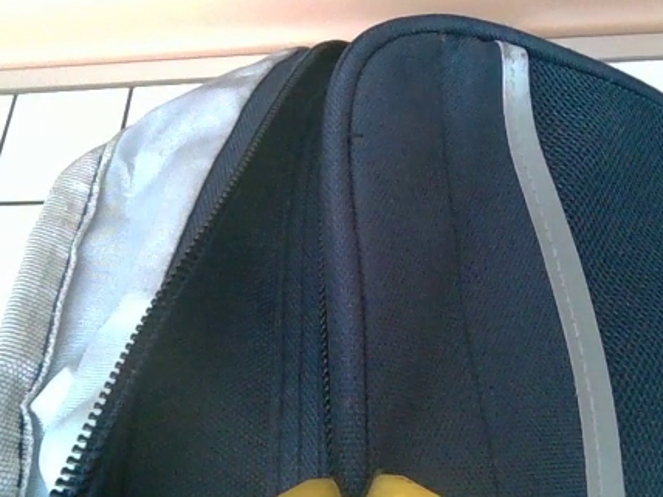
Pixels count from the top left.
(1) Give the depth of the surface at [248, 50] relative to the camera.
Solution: 18.5 in
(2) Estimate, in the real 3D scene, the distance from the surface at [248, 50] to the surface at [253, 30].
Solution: 0.7 in
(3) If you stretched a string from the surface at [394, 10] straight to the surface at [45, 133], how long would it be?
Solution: 10.9 in
